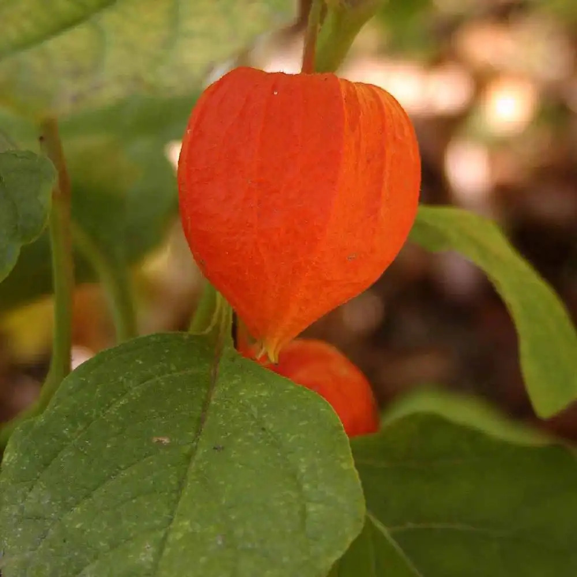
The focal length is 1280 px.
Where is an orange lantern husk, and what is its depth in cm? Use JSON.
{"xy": [295, 194], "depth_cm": 21.8}
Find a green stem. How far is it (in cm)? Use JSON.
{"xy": [60, 265], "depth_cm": 26.7}
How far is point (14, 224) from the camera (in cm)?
22.7
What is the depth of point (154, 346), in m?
0.247
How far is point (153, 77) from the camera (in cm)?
21.4
